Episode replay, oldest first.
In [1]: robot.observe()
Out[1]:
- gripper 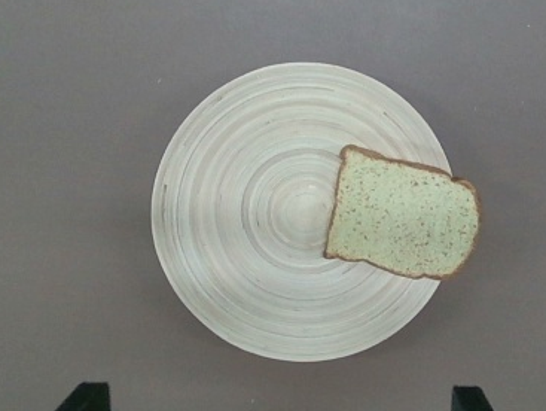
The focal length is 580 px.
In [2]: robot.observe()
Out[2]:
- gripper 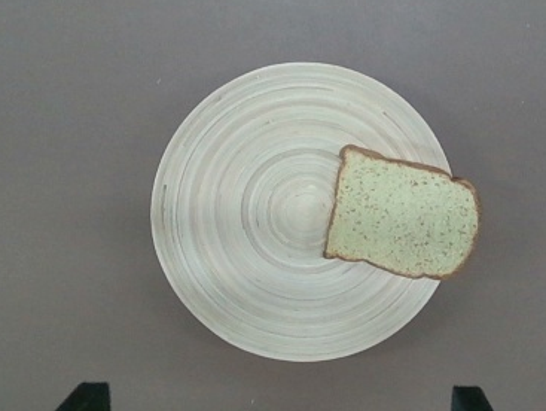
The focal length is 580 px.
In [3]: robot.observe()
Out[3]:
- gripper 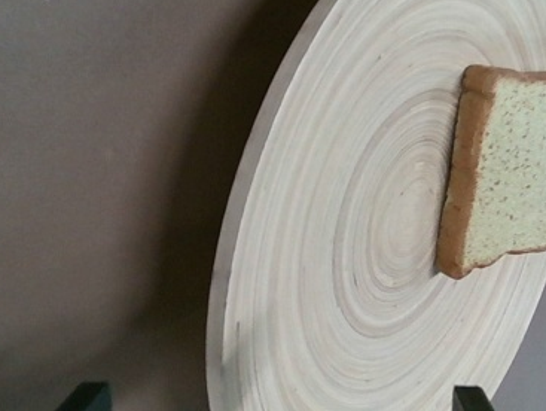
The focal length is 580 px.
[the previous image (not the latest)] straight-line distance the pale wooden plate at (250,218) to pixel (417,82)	0.22 metres.
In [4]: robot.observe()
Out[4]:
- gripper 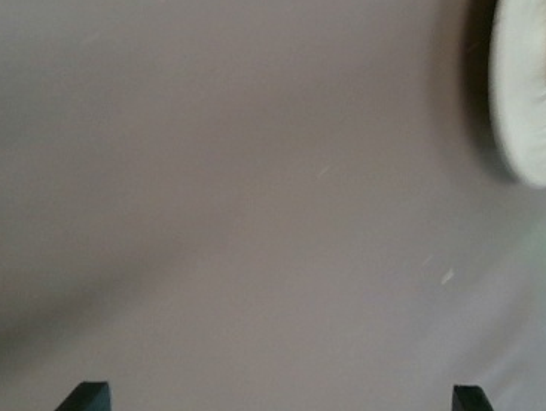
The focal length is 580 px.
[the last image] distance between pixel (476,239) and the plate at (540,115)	0.15 metres.
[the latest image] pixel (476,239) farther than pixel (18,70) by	0.32 metres.
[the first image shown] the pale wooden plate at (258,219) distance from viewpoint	0.60 metres.
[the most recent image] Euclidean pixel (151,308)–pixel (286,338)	0.12 metres.
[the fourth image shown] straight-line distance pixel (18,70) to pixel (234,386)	0.25 metres.
